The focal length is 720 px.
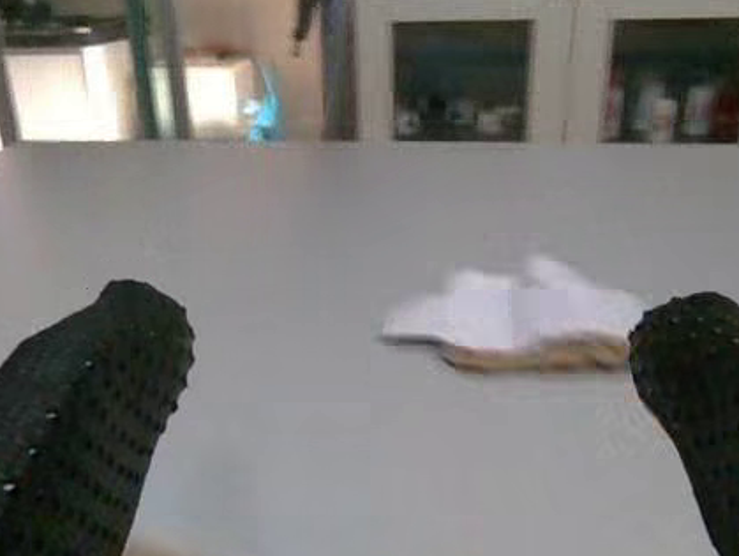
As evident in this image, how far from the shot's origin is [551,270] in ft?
1.311

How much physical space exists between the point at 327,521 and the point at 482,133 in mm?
1067

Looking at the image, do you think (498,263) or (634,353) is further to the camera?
(498,263)

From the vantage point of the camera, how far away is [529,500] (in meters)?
0.239

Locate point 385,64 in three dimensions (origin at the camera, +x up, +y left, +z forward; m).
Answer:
(0.354, -0.024, 1.182)

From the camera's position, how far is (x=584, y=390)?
298mm

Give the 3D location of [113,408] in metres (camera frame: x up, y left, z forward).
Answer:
(-0.014, 0.028, 0.080)

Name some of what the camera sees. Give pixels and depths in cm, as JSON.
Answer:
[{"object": "crumpled tissue", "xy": [521, 313], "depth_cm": 34.9}]

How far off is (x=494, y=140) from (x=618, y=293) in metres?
0.887

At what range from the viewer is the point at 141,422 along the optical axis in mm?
87

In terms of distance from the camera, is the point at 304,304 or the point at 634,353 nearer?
the point at 634,353

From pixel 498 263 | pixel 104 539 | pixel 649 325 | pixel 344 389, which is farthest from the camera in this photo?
pixel 498 263

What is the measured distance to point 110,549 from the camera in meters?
0.078

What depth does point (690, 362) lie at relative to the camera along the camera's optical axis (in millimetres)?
95

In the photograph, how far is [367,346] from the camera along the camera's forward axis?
0.336 meters

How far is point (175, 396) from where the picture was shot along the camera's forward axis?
101mm

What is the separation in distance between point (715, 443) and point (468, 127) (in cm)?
117.7

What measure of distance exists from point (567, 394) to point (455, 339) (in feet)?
0.196
